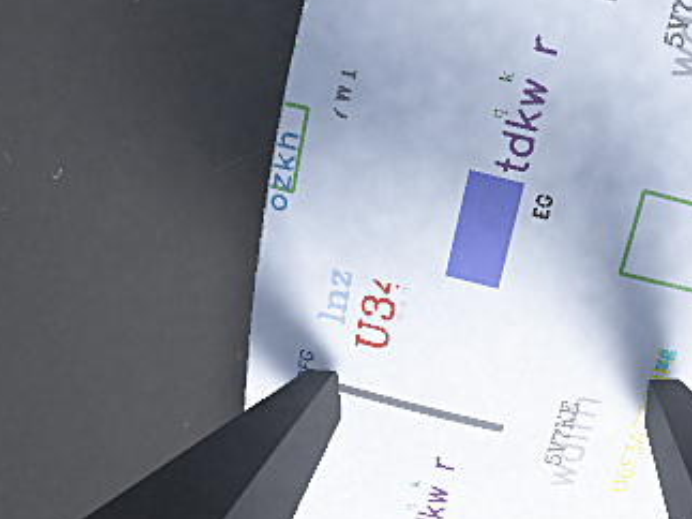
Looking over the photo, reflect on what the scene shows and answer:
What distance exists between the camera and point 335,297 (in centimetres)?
14.9

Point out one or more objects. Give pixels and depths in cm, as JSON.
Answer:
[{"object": "box", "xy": [543, 269], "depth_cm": 13.4}]

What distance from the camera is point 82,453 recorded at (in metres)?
0.253

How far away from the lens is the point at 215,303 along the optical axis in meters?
0.213

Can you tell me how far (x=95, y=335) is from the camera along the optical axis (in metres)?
0.233
